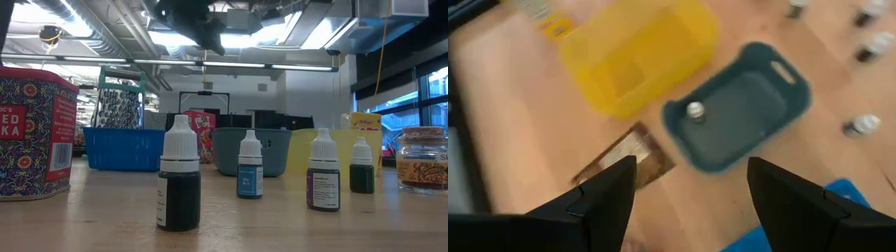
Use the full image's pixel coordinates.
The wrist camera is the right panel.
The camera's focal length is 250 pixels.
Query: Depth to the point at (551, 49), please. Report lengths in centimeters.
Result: 41.3 cm.
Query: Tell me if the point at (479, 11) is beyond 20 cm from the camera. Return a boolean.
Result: True
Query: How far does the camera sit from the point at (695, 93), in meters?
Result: 0.318 m.
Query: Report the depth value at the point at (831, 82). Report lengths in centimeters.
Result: 32.3 cm.
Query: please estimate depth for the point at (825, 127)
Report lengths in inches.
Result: 12.3 in.
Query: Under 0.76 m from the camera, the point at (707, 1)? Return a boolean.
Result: True
